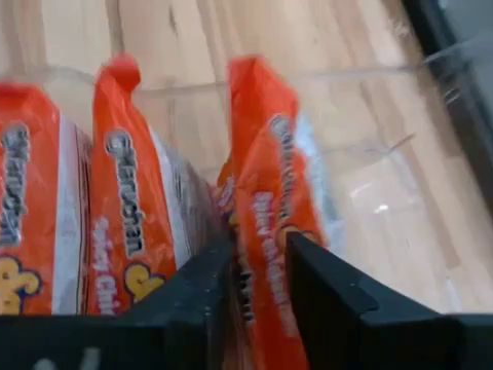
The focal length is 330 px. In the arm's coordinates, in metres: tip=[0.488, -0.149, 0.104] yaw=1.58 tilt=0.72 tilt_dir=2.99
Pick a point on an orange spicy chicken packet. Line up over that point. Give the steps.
Orange spicy chicken packet: at (283, 201)
Going straight down, the gripper lands at: (261, 243)
Error right in the picture ≈ 0.006 m
Error up in the picture ≈ 0.013 m
Picture right, in the arm's axes = (cos(yaw), sin(yaw)) = (cos(1.58), sin(1.58)) = (-0.009, 1.000)
Picture up, in the arm's axes = (-sin(yaw), cos(yaw)) = (-1.000, -0.009)
Move = error right × picture right + error up × picture up = 0.006 × (-0.009, 1.000) + 0.013 × (-1.000, -0.009) = (-0.013, 0.006) m
New position = tip + move = (0.488, -0.149) + (-0.013, 0.006) = (0.475, -0.143) m
Distance to move = √((-0.013)² + 0.006²) = 0.014 m
Lined up before moving (within 0.02 m)? 0.014 < 0.02, so yes
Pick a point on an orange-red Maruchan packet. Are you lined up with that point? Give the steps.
Orange-red Maruchan packet: at (25, 235)
Going straight down, the gripper lands at: (261, 243)
Error right in the picture ≈ -0.068 m
Error up in the picture ≈ -0.001 m
Picture right, in the arm's axes = (cos(yaw), sin(yaw)) = (cos(1.58), sin(1.58)) = (-0.009, 1.000)
Picture up, in the arm's axes = (-sin(yaw), cos(yaw)) = (-1.000, -0.009)
Move = error right × picture right + error up × picture up = -0.068 × (-0.009, 1.000) + (-0.001) × (-1.000, -0.009) = (0.002, -0.068) m
New position = tip + move = (0.488, -0.149) + (0.002, -0.068) = (0.490, -0.217) m
Distance to move = √(0.002² + (-0.068)²) = 0.068 m
Lined up (within 0.02 m)? 0.068 ≥ 0.02, so no
